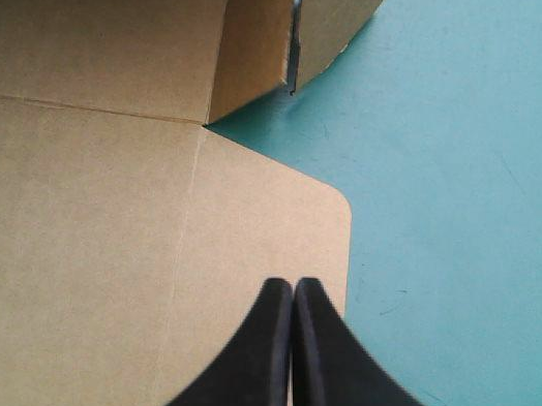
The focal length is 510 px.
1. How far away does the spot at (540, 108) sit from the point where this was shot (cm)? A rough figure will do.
33 cm
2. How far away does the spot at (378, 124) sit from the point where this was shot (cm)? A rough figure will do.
32 cm
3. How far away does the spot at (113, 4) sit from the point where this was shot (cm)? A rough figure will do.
33 cm
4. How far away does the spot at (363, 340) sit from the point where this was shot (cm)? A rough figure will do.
29 cm
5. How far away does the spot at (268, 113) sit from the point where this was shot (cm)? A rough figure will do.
32 cm
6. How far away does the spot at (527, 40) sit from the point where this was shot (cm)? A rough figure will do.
34 cm
